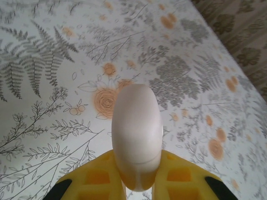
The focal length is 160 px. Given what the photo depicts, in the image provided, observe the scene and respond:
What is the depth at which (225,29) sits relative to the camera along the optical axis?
559 millimetres

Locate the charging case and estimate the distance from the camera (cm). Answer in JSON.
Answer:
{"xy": [137, 125], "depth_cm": 5.9}

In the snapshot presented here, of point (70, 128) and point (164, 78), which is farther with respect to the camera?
point (164, 78)

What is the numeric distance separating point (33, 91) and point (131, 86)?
0.507 feet

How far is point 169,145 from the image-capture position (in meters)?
0.250

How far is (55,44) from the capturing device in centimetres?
21.9

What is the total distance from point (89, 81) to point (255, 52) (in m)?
0.570

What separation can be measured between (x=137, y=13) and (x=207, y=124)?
0.272 m

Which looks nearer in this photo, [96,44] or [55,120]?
[55,120]

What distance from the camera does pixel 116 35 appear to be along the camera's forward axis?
289mm

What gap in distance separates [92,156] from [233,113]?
34.7 centimetres

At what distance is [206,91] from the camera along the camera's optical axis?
14.33 inches

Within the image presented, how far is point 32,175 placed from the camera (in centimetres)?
15.2

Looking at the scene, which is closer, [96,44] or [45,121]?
[45,121]

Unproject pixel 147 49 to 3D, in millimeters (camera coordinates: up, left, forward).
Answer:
(99, -24, 315)

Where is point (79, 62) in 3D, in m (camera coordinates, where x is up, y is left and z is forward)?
(0.053, 0.078, 0.227)

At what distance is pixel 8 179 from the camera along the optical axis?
0.143m

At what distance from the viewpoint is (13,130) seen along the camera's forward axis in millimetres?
158
